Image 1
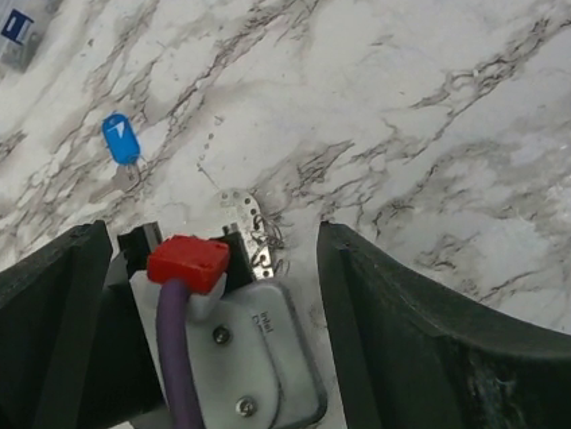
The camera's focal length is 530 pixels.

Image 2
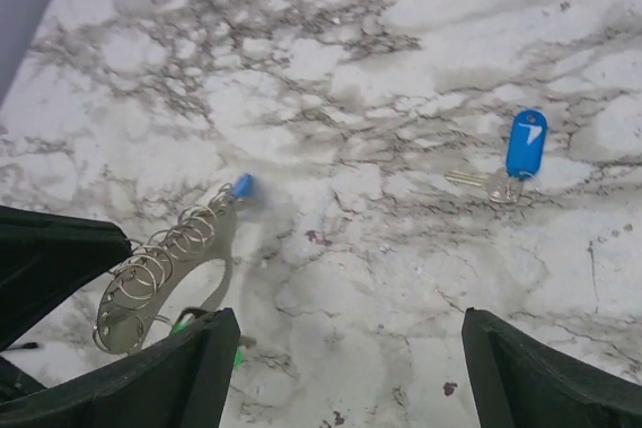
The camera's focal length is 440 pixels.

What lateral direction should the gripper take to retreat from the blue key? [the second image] Left
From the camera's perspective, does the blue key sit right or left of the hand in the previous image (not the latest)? Left
